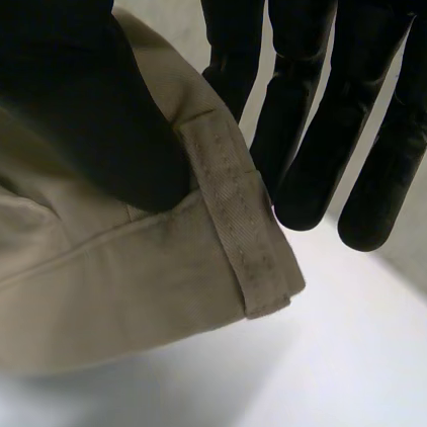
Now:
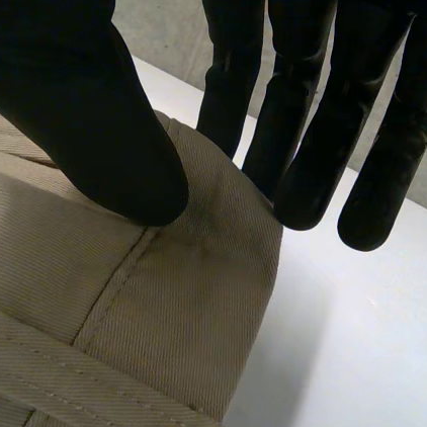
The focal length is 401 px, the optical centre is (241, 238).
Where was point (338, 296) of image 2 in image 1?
out of view
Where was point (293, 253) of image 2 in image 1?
[313, 380]
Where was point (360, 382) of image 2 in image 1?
out of view
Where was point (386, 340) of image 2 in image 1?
out of view
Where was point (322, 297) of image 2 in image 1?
out of view
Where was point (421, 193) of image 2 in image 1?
out of view
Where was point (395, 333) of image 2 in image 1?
out of view
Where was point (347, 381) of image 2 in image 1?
out of view
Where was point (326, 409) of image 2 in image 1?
out of view
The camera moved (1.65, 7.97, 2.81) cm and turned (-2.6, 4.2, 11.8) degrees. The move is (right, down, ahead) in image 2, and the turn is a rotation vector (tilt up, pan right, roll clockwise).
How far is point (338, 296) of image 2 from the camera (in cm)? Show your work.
In image 1: out of view, so can't triangulate
Depth by eye ≈ 28.7 cm
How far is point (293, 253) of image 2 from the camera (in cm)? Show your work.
In image 1: (313, 380)
Lens distortion: small
With the camera's turn undone = (313, 380) rotated by (2.6, -4.2, -11.8) degrees = (307, 344)
Parallax in y = 344 − 253 = 91 px
Pixels from centre = 344 − 238 = 106 px
Depth = (focal length × move down − pixels from centre × move ahead) ÷ parallax = (401 × 7.97 − 106 × 2.81) ÷ 91 = (3195.97 − 297.86) ÷ 91 = 2898.11 ÷ 91 = 31.8 cm
